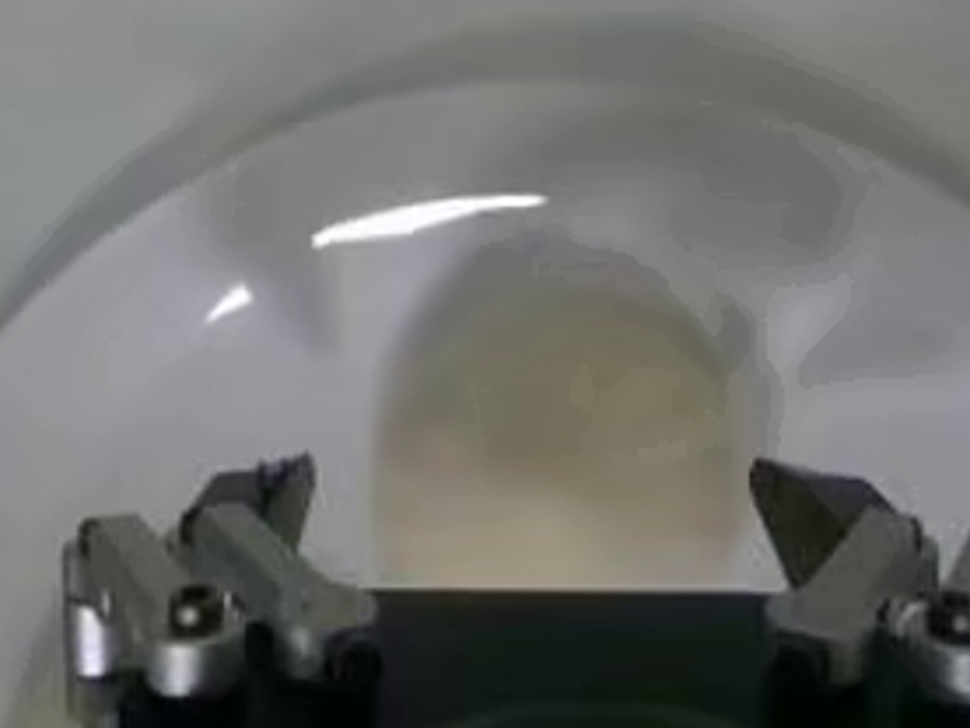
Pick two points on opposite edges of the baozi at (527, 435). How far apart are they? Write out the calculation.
Physical size ≈ 7.9 cm
Endpoints: (379, 435), (733, 435)
Apparent size = 733 - 379 = 354 px
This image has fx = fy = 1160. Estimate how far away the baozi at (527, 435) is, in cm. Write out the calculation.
Distance from the camera = focal length * physical size / apparent size = 1160 * 7.9 / 354 = 25.9 cm
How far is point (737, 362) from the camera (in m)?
0.258
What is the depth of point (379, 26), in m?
0.288
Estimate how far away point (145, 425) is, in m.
0.263
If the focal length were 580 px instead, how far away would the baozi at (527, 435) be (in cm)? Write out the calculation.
Distance from the camera = focal length * physical size / apparent size = 580 * 7.9 / 354 = 12.9 cm
